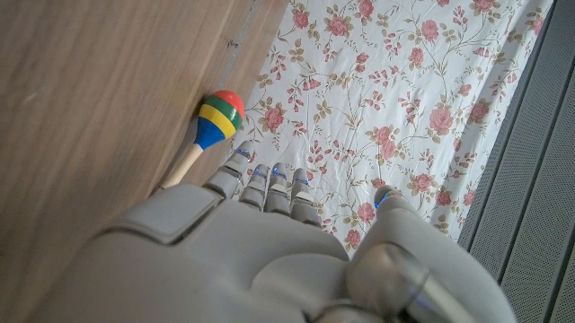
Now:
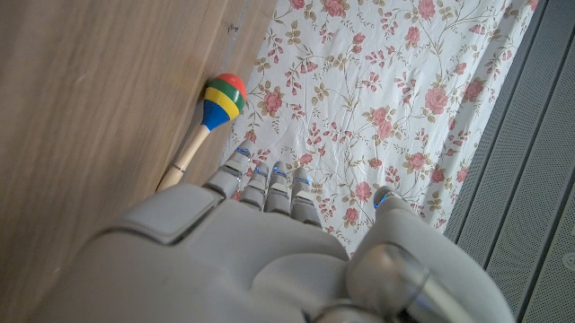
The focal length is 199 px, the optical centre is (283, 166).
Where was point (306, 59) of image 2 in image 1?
[309, 77]
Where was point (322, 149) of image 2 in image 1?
[323, 167]
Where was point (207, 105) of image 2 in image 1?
[202, 123]
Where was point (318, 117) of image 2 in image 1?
[320, 134]
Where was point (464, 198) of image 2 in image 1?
[470, 221]
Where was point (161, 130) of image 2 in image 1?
[146, 150]
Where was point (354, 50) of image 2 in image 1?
[357, 69]
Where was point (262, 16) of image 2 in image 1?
[265, 34]
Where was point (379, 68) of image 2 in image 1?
[383, 87]
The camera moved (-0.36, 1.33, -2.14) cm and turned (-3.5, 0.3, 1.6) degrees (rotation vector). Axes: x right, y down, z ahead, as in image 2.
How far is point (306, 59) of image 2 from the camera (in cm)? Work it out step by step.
In image 1: (309, 77)
Lens distortion: small, but non-square pixels can throw off triangulation
Depth ≈ 60.9 cm
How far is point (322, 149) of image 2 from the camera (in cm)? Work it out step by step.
In image 1: (323, 167)
Lens distortion: small
Corrected for the turn = (323, 167) rotated by (3.5, -0.3, -1.6) degrees = (322, 154)
Disparity in y = 154 − 149 = 5 px, too small to triangulate
Depth ≈ 63.7 cm
